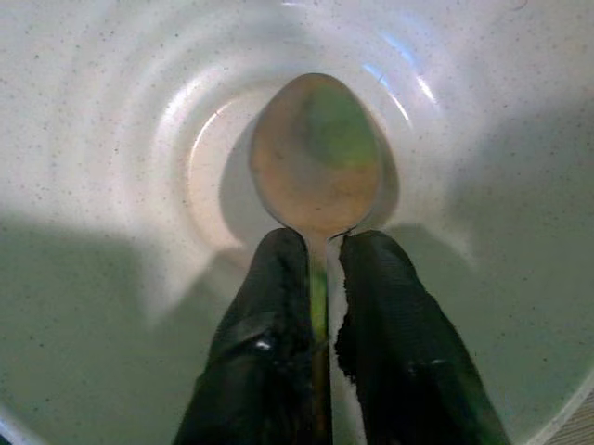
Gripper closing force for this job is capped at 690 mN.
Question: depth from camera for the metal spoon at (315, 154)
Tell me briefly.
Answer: Close to 117 mm.

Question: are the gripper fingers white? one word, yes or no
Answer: No

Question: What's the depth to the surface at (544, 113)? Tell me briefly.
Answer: Roughly 106 mm.

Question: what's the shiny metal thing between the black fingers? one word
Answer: Spoon

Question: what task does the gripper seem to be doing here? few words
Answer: Gripping a spoon in a bowl

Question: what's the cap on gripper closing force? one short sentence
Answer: The closing force is capped at 690 mN.

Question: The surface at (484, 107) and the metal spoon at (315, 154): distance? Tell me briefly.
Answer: About 54 mm, straight-line.

